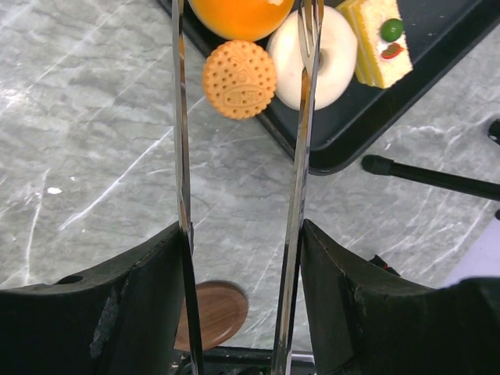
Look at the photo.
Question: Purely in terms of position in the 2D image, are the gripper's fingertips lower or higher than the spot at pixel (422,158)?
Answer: lower

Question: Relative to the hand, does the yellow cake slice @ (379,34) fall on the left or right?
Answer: right

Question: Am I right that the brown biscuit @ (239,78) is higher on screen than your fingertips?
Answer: yes

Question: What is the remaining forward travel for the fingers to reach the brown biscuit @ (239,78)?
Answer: 8.9 centimeters

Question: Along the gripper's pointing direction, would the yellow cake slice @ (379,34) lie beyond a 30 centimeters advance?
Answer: no

